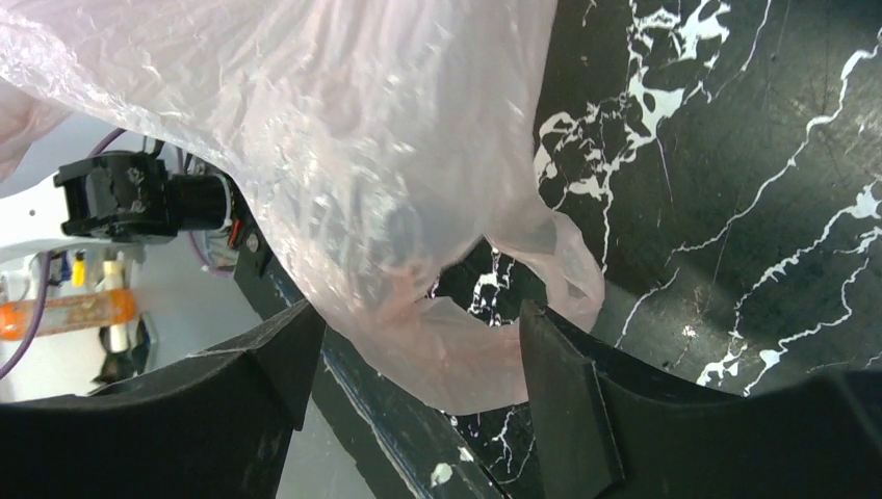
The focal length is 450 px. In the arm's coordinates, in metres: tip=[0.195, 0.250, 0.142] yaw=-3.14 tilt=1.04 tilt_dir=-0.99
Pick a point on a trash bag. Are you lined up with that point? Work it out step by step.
Trash bag: pixel (347, 165)
Spot straight below the gripper: (418, 307)
Gap right in the image ≈ -0.009 m
Gap up in the image ≈ 0.046 m
Image right, in the arm's axes = (cos(yaw), sin(yaw)) = (cos(-3.14), sin(-3.14)) = (-1.000, -0.002)
Image up, in the arm's axes = (-sin(yaw), cos(yaw)) = (0.002, -1.000)
Move = gap right * image right + gap up * image up = -0.009 * (-1.000, -0.002) + 0.046 * (0.002, -1.000) = (0.009, -0.046) m
Goal = tip + move = (0.195, 0.250) + (0.009, -0.046) = (0.204, 0.204) m
Distance to move = sqrt(0.009^2 + (-0.046)^2) = 0.047 m
Lined up (within 0.02 m)? 0.047 >= 0.02, so no
